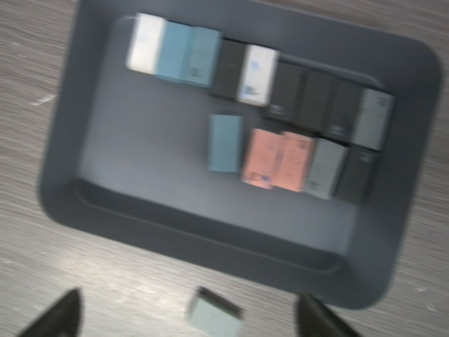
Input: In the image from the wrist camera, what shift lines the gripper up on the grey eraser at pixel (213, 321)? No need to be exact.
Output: Right: 2 centimetres, then down: 11 centimetres.
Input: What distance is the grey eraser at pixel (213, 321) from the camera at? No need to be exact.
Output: Roughly 20 centimetres.
